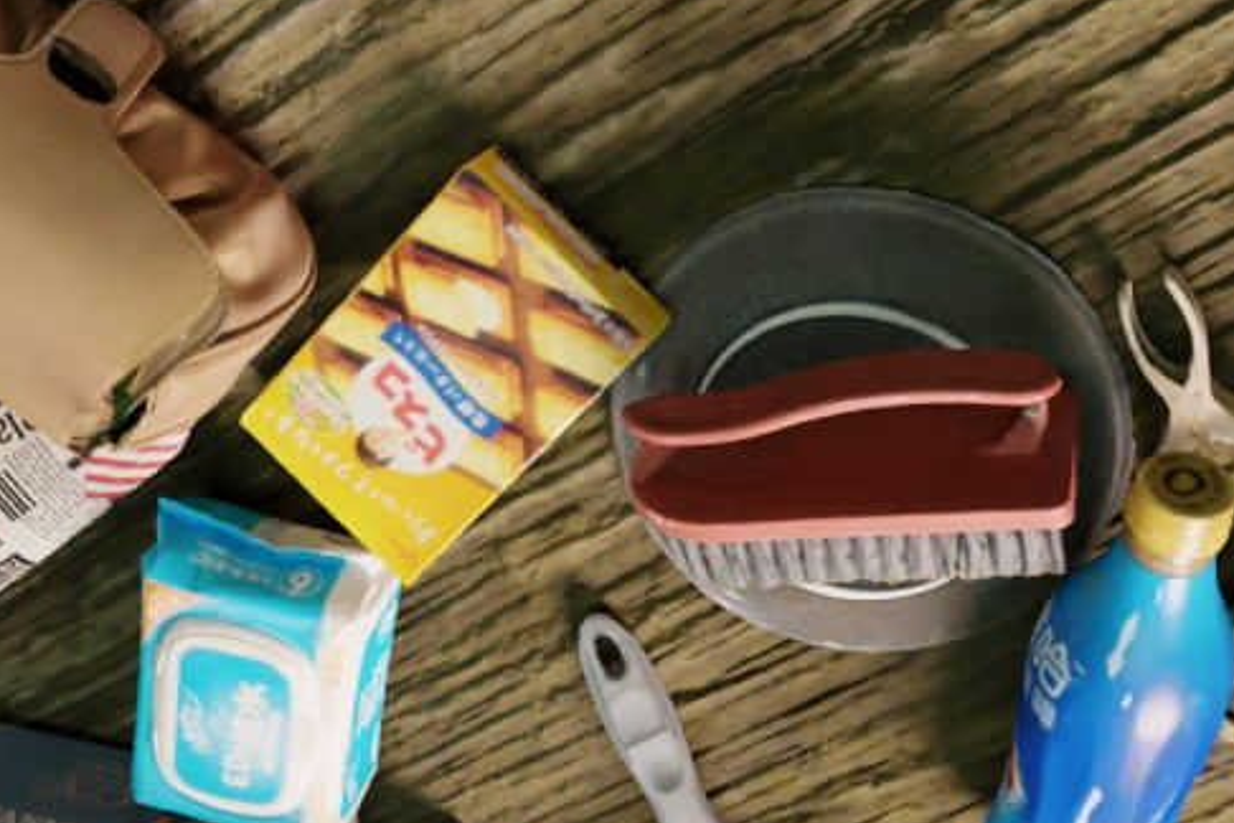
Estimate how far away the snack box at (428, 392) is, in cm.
81.7
